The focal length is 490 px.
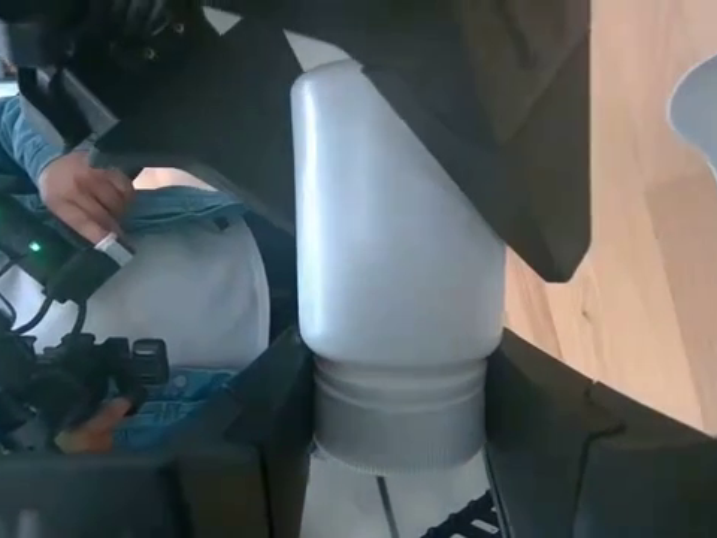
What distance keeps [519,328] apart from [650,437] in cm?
39.4

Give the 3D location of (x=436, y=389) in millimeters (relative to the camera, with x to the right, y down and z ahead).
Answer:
(13, 20, 79)

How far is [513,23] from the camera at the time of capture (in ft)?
0.189

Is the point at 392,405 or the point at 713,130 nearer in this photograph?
the point at 392,405

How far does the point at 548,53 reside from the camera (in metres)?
0.063

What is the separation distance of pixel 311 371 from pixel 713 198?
0.311 m

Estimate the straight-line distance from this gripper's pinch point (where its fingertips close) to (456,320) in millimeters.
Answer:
36

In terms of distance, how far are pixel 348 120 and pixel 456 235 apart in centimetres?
2.4

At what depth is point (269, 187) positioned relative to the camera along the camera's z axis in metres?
0.118

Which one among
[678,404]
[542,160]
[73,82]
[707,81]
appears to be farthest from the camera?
[678,404]

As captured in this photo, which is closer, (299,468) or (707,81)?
(299,468)

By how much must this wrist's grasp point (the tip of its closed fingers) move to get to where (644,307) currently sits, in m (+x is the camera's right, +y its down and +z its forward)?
(0.194, 0.008, 0.234)

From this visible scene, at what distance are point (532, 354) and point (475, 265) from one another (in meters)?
0.024

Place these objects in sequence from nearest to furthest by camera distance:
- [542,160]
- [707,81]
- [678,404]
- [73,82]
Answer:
1. [542,160]
2. [73,82]
3. [707,81]
4. [678,404]

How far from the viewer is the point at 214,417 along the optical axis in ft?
0.205

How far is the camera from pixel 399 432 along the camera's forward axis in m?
0.078

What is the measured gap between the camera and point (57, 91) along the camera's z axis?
0.107 m

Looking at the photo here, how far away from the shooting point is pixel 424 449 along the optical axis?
0.079m

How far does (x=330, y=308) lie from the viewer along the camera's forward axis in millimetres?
77

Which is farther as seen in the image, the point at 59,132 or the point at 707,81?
the point at 707,81

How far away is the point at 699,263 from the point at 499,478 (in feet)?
0.973

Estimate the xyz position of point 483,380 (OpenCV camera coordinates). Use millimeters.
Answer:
(23, 20, 88)

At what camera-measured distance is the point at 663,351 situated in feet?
1.109

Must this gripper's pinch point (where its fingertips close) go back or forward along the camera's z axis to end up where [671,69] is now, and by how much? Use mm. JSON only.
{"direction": "forward", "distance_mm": 189}

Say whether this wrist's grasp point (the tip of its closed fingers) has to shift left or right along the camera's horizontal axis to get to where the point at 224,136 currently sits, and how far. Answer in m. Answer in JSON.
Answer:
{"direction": "left", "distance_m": 0.039}

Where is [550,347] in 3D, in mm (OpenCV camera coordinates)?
(163, 67, 414)
